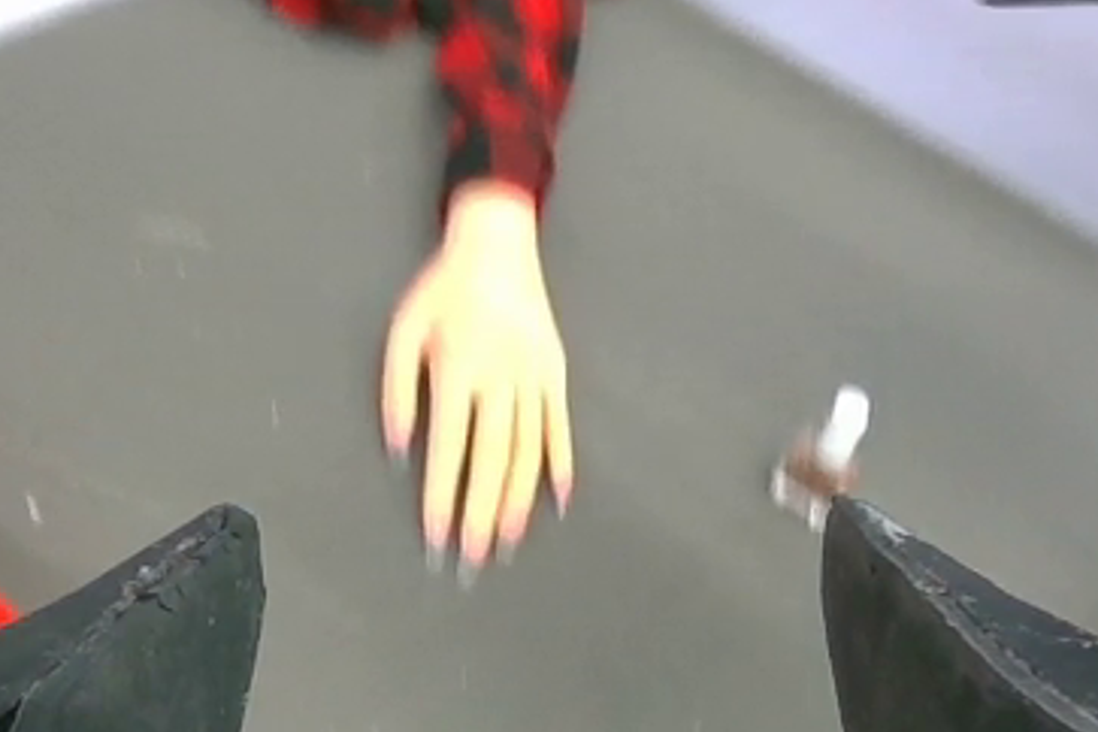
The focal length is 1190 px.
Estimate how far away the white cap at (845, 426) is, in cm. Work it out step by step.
Physical size ≈ 4.1 cm
Edge pixels: (829, 466), (861, 388)
Apparent size = sqrt((861 - 829)^2 + (466 - 388)^2) = 84 px
Depth = focal length * physical size / apparent size = 1190 * 4.1 / 84 = 58.1 cm
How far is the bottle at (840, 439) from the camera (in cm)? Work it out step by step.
Physical size ≈ 6.4 cm
Edge pixels: (790, 509), (868, 401)
Apparent size = sqrt((868 - 790)^2 + (509 - 401)^2) = 133 px
Depth = focal length * physical size / apparent size = 1190 * 6.4 / 133 = 57.3 cm
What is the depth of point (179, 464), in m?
0.53
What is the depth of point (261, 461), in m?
0.54
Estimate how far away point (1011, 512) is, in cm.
58.8
